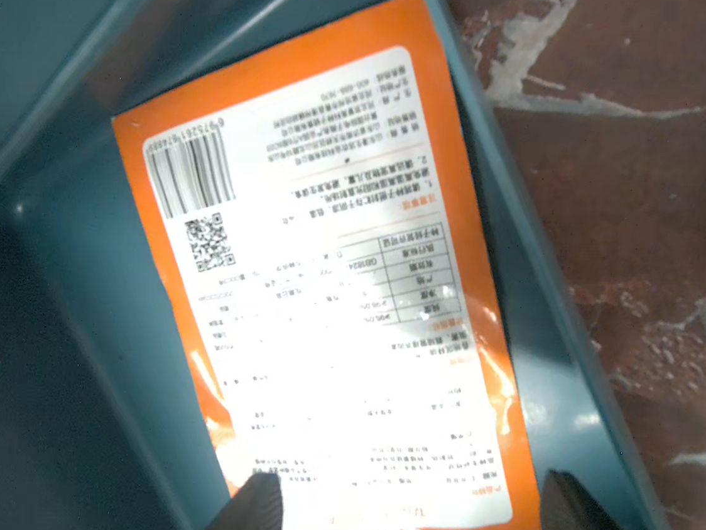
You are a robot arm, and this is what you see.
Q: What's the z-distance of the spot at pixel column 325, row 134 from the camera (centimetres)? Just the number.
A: 12.2
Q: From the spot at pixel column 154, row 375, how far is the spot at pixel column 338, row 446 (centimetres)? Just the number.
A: 7.9
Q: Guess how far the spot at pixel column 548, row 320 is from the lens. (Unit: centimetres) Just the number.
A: 11.8
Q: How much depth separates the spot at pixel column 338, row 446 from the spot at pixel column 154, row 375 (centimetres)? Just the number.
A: 2.9
